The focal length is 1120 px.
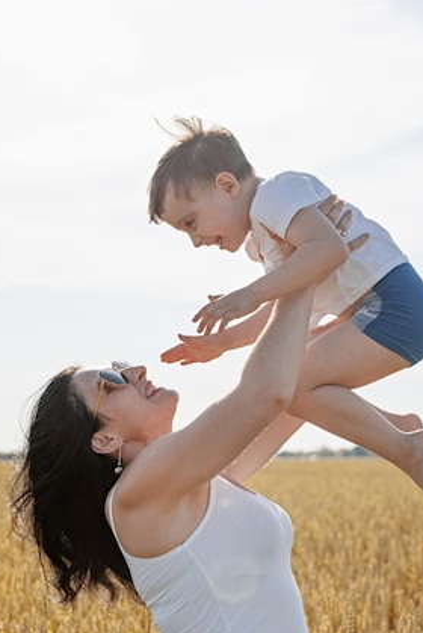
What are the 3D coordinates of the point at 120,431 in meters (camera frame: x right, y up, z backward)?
(-0.23, -0.28, -2.78)

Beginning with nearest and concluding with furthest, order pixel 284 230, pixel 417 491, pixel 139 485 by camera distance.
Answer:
1. pixel 139 485
2. pixel 284 230
3. pixel 417 491

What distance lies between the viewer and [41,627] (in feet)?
15.0

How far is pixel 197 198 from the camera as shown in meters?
3.55

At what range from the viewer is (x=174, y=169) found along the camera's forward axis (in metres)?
3.56

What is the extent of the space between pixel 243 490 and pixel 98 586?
55 cm

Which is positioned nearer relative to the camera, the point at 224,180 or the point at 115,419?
the point at 115,419

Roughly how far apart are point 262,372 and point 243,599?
525 mm

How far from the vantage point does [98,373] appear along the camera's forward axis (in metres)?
2.78

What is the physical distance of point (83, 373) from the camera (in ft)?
9.19

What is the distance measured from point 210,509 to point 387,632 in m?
3.41

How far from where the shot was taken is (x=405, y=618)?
242 inches

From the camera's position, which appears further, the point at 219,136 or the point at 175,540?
the point at 219,136

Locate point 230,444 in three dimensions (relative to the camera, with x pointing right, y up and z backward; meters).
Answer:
(0.04, -0.29, -2.51)

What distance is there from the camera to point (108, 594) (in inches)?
120

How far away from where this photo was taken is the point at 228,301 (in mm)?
2978

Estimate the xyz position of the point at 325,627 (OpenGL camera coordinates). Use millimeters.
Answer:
(460, -1254, -4570)

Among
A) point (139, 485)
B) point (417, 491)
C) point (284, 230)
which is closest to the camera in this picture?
point (139, 485)

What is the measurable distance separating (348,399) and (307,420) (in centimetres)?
15

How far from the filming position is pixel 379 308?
344cm

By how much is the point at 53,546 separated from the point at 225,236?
118 cm

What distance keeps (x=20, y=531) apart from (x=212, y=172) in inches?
49.6

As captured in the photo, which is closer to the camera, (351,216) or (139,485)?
(139,485)
